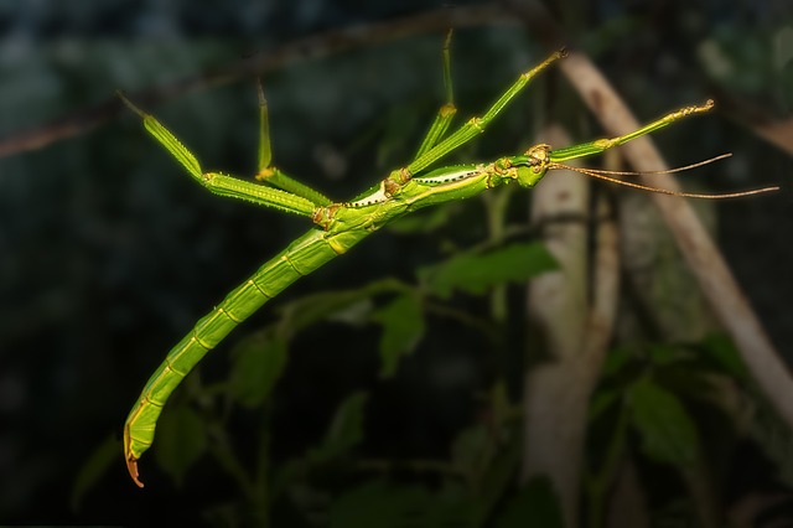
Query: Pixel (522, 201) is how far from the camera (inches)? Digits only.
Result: 13.3
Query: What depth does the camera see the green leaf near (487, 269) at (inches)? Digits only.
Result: 11.3
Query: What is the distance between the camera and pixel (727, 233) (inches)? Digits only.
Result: 12.6
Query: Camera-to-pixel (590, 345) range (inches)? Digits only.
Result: 12.2
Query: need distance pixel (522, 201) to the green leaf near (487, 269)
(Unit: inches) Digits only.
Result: 2.1
